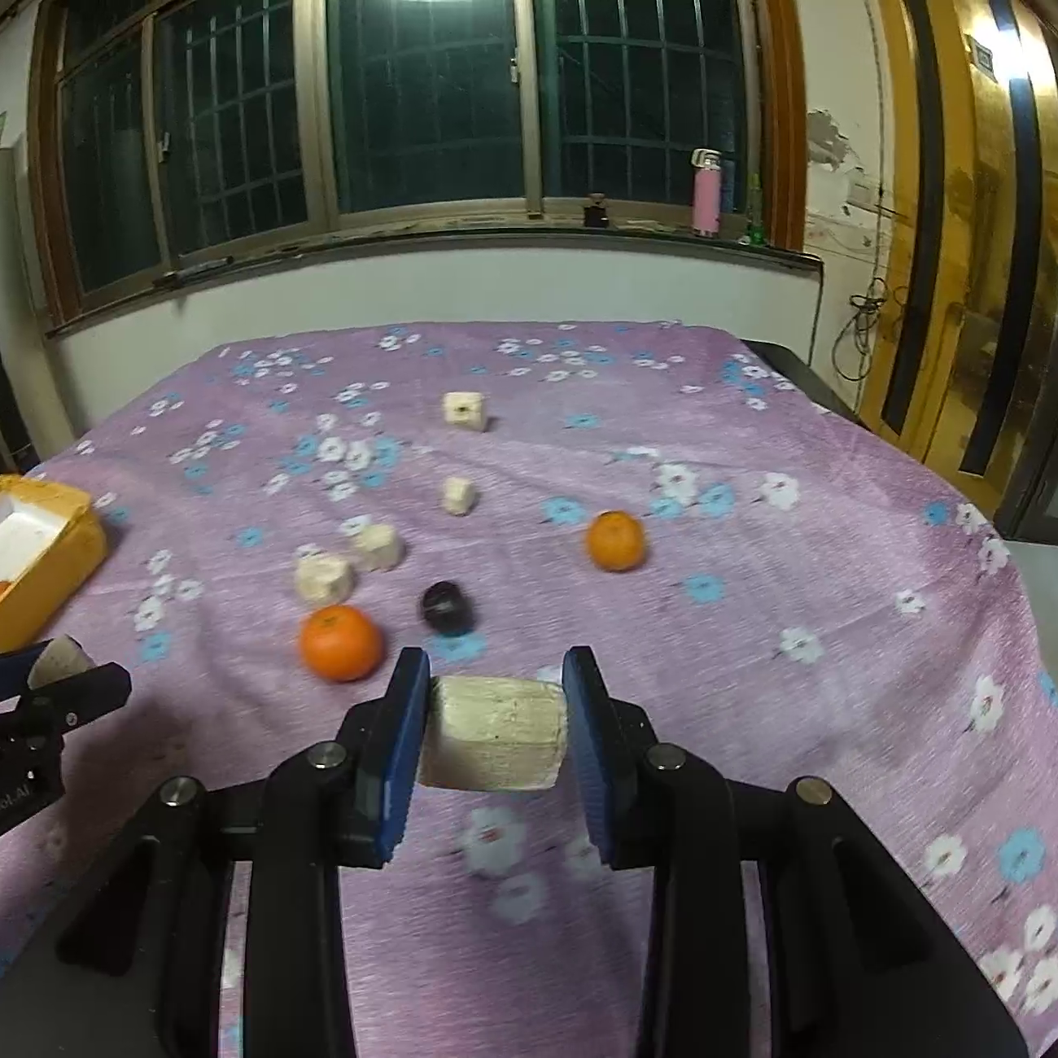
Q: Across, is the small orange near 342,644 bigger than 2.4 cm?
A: yes
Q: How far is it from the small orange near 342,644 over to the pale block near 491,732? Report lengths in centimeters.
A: 10.7 cm
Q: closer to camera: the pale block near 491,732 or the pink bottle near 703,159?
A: the pale block
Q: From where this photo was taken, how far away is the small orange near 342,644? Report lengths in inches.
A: 7.5 in
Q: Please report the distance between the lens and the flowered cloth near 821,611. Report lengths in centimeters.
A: 20.2 cm
